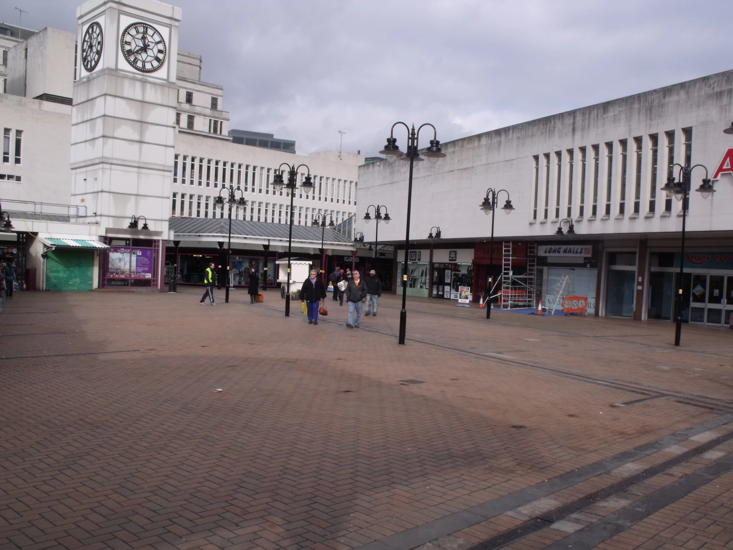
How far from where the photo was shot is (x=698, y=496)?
19.4 ft

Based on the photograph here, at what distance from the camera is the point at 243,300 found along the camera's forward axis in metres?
31.2

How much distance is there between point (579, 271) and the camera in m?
33.7

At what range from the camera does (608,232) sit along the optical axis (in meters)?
28.9

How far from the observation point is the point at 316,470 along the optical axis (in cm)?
611

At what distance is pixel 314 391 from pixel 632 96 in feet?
79.1

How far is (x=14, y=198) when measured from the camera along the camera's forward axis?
49000 mm

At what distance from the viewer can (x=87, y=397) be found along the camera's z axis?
8625 mm

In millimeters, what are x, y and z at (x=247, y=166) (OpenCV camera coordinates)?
(-11758, -10744, 61906)

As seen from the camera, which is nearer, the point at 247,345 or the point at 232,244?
the point at 247,345

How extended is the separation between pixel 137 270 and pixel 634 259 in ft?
87.7

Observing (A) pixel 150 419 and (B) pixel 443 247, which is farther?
(B) pixel 443 247

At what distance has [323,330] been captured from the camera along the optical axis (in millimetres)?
18609

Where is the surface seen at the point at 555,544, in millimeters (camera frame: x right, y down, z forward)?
(1436, 2051, 4766)

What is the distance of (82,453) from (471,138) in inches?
1366

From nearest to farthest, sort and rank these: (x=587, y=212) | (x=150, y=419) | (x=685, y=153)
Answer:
(x=150, y=419)
(x=685, y=153)
(x=587, y=212)

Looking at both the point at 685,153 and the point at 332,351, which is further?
the point at 685,153

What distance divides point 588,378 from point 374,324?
990 centimetres

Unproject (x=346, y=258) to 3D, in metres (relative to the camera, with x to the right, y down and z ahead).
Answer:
(-1.76, -1.39, 54.06)

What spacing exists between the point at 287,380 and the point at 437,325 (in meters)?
12.3

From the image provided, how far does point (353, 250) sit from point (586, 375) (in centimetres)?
3895

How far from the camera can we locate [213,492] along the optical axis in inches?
212

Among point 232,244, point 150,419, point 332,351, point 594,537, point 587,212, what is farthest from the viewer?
point 232,244
